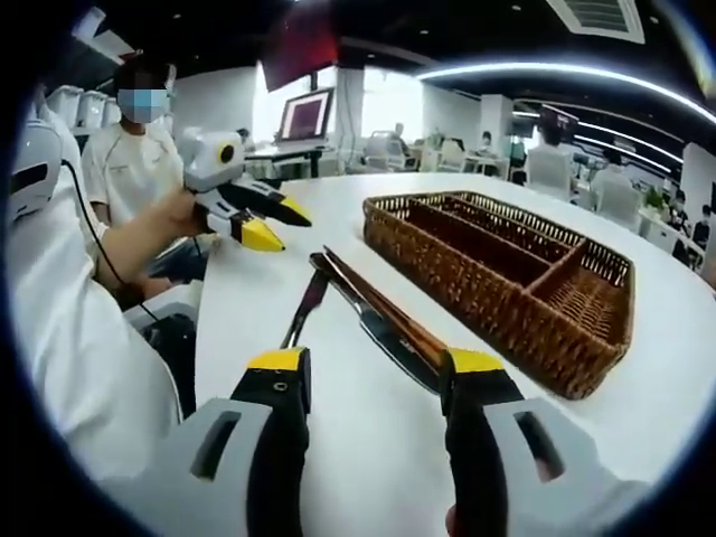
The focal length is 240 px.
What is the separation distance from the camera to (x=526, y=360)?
5.21 inches

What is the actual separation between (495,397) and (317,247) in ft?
0.927

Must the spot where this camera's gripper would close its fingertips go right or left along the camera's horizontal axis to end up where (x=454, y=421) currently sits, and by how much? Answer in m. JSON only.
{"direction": "right", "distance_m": 0.019}

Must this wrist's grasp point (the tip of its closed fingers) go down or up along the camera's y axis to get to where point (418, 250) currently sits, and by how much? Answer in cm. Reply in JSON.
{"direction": "up", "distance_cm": 5.8}

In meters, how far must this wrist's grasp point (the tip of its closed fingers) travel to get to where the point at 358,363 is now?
0.039

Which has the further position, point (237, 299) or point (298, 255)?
point (298, 255)

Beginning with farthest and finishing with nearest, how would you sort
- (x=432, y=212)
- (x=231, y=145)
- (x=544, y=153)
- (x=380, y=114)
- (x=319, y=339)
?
(x=380, y=114)
(x=544, y=153)
(x=432, y=212)
(x=231, y=145)
(x=319, y=339)

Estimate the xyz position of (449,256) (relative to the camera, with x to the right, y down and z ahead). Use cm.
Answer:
(6.7, 0.3, 19.4)

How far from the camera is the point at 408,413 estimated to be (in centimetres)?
11.7

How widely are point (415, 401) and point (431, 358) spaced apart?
0.035 m

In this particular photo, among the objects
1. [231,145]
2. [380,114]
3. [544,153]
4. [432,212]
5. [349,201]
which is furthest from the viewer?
[380,114]

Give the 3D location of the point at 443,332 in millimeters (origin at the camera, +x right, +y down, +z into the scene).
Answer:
(60, 65, 180)

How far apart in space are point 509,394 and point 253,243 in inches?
9.61

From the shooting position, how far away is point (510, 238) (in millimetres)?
287

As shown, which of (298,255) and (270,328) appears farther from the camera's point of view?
(298,255)

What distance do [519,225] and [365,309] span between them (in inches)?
9.28

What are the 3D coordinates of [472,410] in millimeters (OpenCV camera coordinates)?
(34, 52, 60)

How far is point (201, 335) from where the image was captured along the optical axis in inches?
6.14

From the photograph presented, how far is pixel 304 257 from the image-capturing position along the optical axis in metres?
0.289

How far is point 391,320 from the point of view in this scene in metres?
0.188

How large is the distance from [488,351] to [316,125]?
34.91 inches

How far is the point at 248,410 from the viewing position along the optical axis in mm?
58

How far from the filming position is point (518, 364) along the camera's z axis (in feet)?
0.455

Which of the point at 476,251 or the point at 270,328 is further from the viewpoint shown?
the point at 476,251

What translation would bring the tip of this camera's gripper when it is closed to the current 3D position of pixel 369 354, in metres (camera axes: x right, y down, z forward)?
(-0.012, 0.018, 0.034)

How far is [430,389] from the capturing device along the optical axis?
132 mm

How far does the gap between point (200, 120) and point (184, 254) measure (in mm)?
3065
